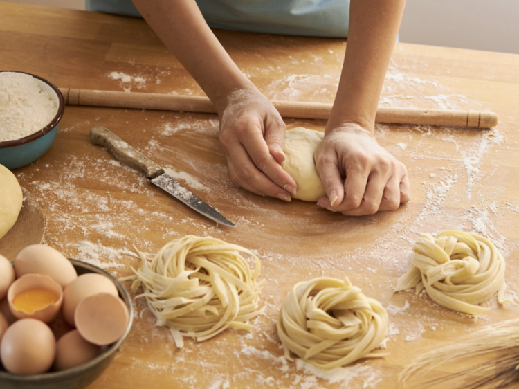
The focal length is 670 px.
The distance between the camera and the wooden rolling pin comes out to 92.6 centimeters.
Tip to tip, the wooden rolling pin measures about 60.1 centimeters.
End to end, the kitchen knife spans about 21.2 centimeters.
